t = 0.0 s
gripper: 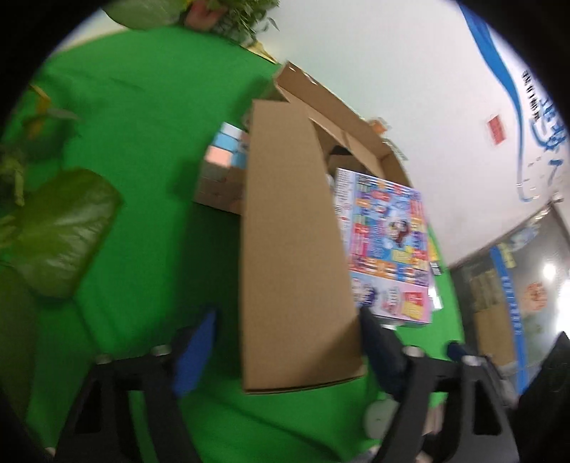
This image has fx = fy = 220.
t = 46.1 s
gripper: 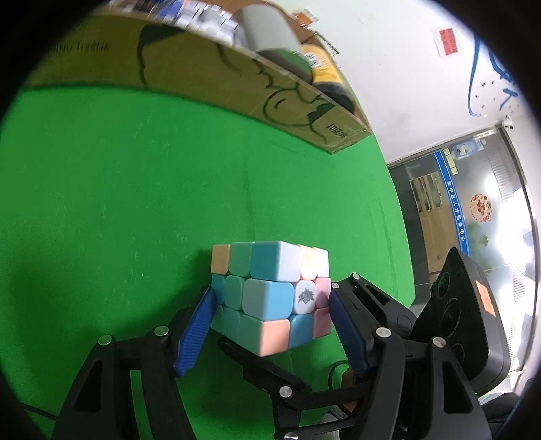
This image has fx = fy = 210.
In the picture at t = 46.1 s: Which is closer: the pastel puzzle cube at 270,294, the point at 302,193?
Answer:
the pastel puzzle cube at 270,294
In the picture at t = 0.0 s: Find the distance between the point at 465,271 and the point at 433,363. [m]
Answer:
2.73 m
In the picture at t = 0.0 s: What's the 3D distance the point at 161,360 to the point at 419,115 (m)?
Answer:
1.31 m
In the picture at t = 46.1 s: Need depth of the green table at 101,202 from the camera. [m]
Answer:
0.10 m
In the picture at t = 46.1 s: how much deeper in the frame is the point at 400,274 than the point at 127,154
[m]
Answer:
0.35 m
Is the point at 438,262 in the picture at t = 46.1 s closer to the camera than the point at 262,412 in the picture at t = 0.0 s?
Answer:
no
